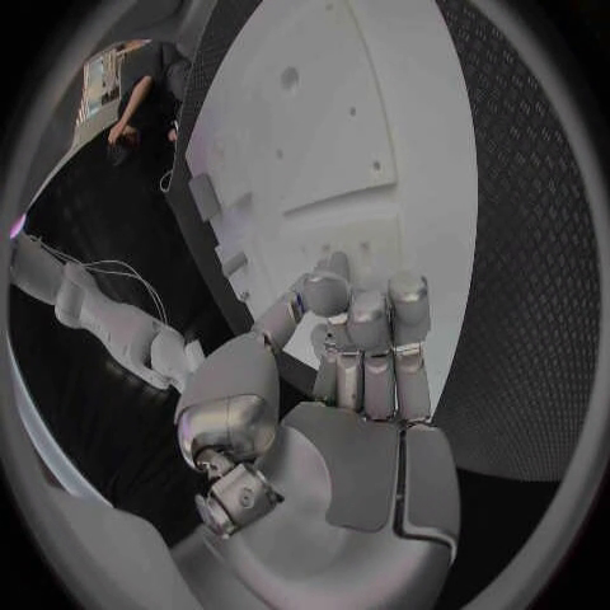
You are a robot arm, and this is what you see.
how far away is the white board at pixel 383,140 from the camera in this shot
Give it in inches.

around 3.0 in

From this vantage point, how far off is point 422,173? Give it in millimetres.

around 76 mm

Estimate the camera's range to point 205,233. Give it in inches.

around 13.5 in

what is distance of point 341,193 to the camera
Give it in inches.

around 4.3 in

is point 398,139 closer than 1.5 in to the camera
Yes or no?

no

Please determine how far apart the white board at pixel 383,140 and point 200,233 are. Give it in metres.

around 0.437 m

